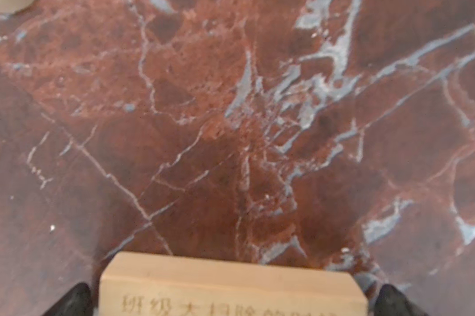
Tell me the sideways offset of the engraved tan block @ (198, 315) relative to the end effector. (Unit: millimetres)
left: 8 mm
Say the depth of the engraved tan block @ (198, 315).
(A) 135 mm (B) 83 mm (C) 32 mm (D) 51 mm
B
